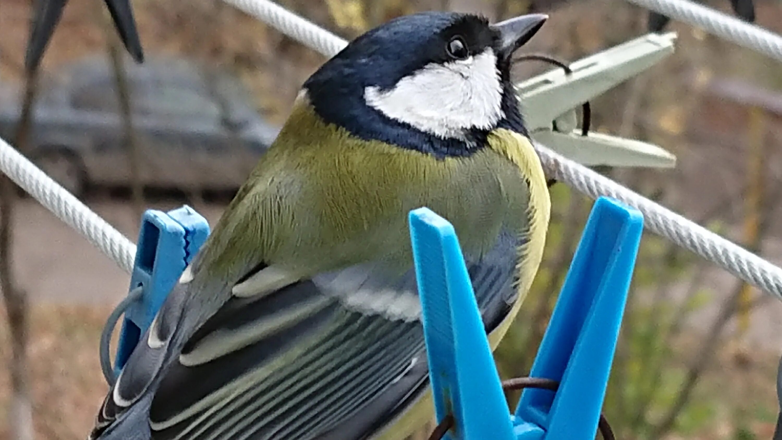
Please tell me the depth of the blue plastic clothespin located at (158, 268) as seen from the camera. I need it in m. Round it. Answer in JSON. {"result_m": 0.27}
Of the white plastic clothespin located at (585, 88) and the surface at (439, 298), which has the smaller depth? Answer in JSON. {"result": "surface at (439, 298)"}
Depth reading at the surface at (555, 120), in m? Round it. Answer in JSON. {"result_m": 0.29}
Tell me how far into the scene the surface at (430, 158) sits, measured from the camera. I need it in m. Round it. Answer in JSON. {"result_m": 0.29}
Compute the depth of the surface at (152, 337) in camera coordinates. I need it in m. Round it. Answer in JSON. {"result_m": 0.27}
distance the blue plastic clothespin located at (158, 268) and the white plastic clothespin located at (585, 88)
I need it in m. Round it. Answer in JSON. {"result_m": 0.08}
